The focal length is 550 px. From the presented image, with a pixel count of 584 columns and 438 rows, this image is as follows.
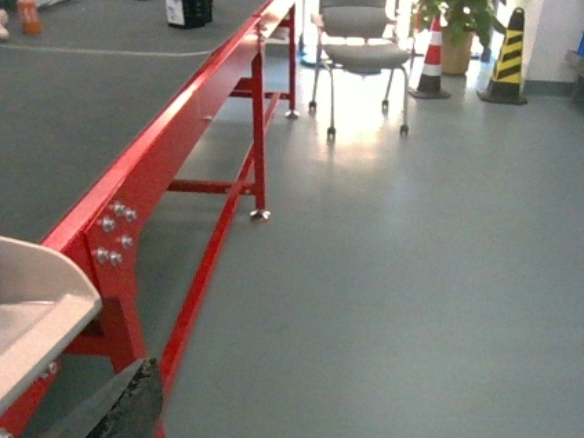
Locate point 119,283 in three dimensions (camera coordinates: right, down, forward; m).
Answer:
(-0.225, 0.086, 0.743)

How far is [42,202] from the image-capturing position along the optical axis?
733 mm

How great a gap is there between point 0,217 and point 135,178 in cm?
18.4

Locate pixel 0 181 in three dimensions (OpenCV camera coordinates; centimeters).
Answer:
(-39.2, -4.9, 78.5)

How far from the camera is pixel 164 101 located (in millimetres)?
1085

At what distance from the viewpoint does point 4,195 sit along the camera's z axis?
29.44 inches

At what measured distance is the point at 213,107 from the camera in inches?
51.09

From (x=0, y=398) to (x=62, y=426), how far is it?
8.10 inches

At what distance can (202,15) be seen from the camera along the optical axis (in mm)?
1721

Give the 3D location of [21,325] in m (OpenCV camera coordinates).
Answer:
(-0.149, 0.059, 0.315)

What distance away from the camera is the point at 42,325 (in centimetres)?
30.3

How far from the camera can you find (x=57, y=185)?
2.539ft

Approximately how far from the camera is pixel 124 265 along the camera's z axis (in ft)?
2.500

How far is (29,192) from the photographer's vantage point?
2.481 feet

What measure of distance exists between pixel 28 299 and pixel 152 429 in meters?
0.268
